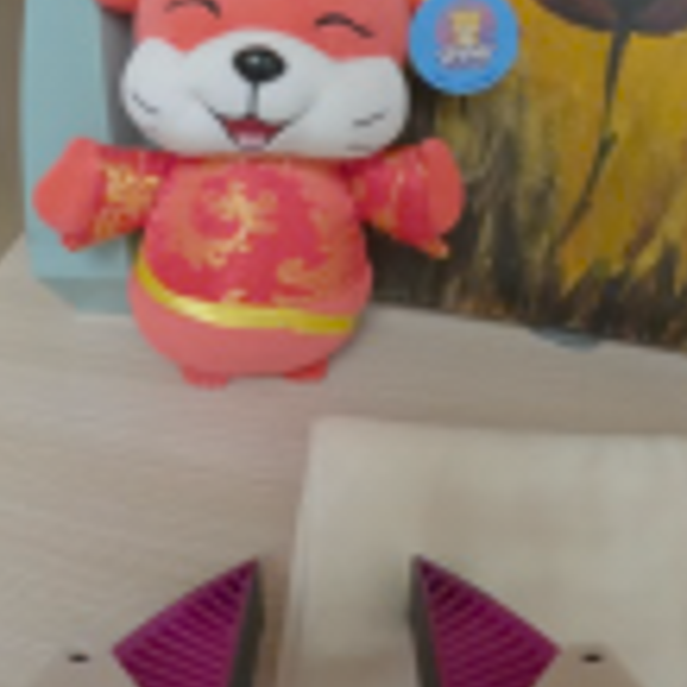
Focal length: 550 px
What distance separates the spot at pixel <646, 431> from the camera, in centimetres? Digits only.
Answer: 26.1
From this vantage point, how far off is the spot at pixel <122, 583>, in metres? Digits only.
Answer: 0.184
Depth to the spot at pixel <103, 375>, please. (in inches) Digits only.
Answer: 10.1
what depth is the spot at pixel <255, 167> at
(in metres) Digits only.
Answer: 0.193
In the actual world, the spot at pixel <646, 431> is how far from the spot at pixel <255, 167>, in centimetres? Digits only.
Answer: 23.4
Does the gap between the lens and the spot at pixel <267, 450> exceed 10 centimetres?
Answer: Yes.
